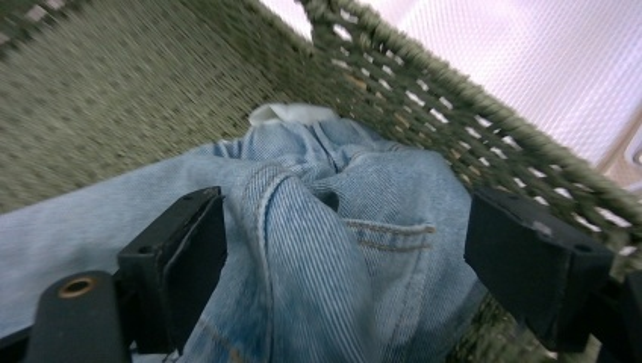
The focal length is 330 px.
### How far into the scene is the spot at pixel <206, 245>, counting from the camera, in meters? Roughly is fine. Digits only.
0.08

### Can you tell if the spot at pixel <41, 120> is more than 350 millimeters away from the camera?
No

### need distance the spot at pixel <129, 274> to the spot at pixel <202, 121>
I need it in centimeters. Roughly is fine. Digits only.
19

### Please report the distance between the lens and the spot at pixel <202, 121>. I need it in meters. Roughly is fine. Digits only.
0.24

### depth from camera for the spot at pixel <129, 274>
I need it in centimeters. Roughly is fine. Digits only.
6

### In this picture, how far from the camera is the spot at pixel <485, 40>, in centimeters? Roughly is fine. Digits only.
25

